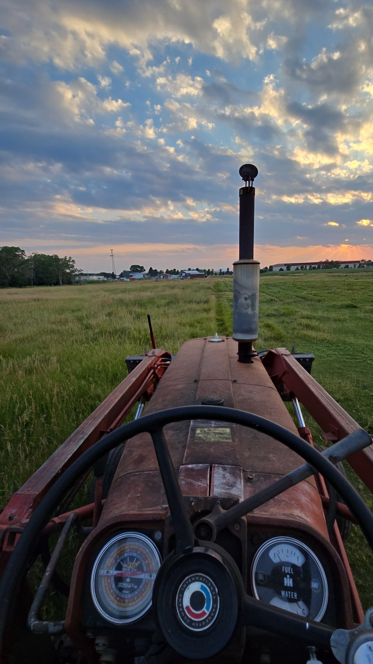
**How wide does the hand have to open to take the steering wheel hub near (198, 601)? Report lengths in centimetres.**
Probably around 12cm.

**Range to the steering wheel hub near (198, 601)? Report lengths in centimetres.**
Roughly 42cm from the viewpoint.

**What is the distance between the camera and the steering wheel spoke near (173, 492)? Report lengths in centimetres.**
I'd estimate 47cm.

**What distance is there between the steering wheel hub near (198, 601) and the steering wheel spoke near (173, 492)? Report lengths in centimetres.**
It's about 11cm.

